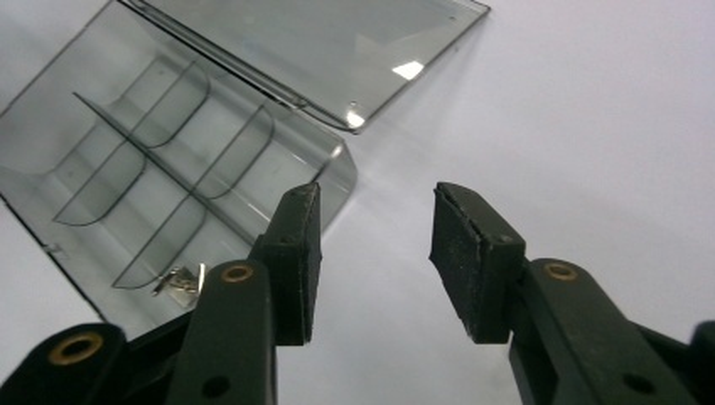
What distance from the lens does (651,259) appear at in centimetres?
15.8

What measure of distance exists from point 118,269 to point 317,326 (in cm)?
12.4

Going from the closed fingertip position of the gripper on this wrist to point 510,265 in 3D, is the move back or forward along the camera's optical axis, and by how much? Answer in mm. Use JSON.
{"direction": "back", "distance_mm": 41}

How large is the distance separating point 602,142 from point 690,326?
0.283 feet

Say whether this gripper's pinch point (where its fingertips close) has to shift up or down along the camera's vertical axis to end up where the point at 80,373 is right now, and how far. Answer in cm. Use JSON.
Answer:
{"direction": "down", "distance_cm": 1.7}

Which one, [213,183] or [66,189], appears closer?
[213,183]

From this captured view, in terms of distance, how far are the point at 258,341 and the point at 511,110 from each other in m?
0.182

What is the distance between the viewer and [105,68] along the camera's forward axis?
23.2cm

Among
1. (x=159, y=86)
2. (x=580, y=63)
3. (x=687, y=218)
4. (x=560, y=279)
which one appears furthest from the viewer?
(x=159, y=86)

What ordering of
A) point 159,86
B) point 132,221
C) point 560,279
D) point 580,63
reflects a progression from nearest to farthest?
1. point 560,279
2. point 580,63
3. point 132,221
4. point 159,86

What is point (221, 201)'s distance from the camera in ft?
0.685

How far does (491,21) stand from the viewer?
0.211 metres

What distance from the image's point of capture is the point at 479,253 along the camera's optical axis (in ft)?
0.240

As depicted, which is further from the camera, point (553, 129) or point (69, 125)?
point (69, 125)

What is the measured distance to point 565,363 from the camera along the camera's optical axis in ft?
0.172

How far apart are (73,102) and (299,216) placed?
230mm

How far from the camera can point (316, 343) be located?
0.176 metres

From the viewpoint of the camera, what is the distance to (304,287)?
0.074m

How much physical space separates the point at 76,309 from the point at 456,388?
213mm

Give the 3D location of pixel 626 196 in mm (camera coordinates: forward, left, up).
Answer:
(168, -124, 2)

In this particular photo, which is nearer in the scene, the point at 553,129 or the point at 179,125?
the point at 553,129

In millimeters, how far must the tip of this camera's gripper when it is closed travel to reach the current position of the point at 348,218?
81

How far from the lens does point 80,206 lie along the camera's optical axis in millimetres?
228

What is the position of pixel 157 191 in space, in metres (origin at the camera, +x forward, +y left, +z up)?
(0.220, 0.120, 0.006)

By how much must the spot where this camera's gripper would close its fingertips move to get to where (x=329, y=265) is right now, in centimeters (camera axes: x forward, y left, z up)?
(7.5, 2.3, -2.6)

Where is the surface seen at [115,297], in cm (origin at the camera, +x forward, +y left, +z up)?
(20.6, 13.7, -5.4)

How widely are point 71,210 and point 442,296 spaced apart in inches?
9.10
